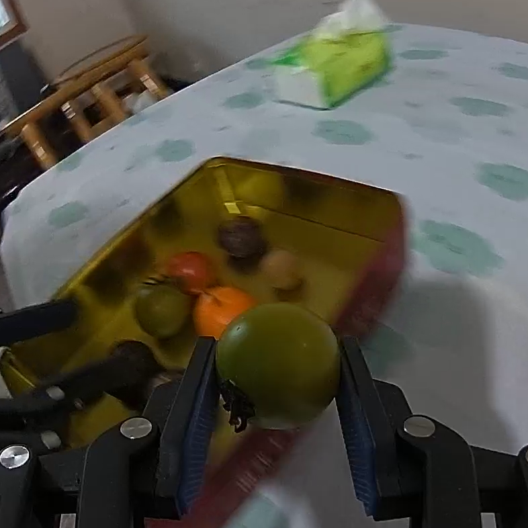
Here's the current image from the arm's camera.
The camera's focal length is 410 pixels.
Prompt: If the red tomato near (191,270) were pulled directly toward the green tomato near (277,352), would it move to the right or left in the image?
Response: right

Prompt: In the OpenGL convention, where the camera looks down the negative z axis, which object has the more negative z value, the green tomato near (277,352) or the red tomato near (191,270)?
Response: the red tomato

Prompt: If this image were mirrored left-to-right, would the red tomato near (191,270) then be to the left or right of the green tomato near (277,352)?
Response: right

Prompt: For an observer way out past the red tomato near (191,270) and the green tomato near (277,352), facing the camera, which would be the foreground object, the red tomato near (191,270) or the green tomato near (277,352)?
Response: the red tomato

